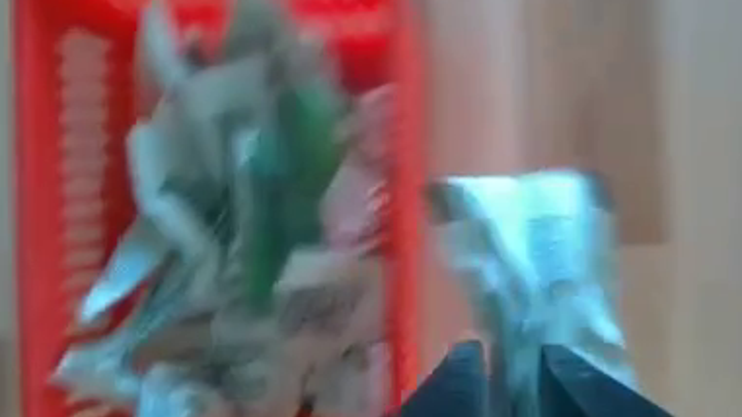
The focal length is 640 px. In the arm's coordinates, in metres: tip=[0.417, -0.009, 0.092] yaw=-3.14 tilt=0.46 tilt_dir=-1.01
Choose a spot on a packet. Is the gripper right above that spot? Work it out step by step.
Packet: pixel (522, 227)
Where the gripper would land: (568, 328)
Offset right in the picture ~ -0.002 m
Offset up in the picture ~ 0.026 m
Picture right, in the arm's axes = (cos(yaw), sin(yaw)) = (cos(-3.14), sin(-3.14)) = (-1.000, -0.002)
Picture up, in the arm's axes = (-sin(yaw), cos(yaw)) = (0.002, -1.000)
Move = offset right * picture right + offset up * picture up = -0.002 * (-1.000, -0.002) + 0.026 * (0.002, -1.000) = (0.002, -0.026) m
Target = tip + move = (0.417, -0.009) + (0.002, -0.026) = (0.419, -0.035) m
Length of the move = sqrt(0.002**2 + (-0.026)**2) = 0.026 m
Lined up (within 0.02 m)? 0.026 >= 0.02, so no
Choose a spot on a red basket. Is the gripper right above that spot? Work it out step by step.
Red basket: pixel (82, 22)
Where the gripper would land: (568, 328)
Offset right in the picture ~ -0.154 m
Offset up in the picture ~ 0.098 m
Picture right, in the arm's axes = (cos(yaw), sin(yaw)) = (cos(-3.14), sin(-3.14)) = (-1.000, -0.002)
Picture up, in the arm's axes = (-sin(yaw), cos(yaw)) = (0.002, -1.000)
Move = offset right * picture right + offset up * picture up = -0.154 * (-1.000, -0.002) + 0.098 * (0.002, -1.000) = (0.154, -0.098) m
Target = tip + move = (0.417, -0.009) + (0.154, -0.098) = (0.571, -0.107) m
Length of the move = sqrt(0.154**2 + (-0.098)**2) = 0.183 m
Lined up (within 0.02 m)? 0.183 >= 0.02, so no
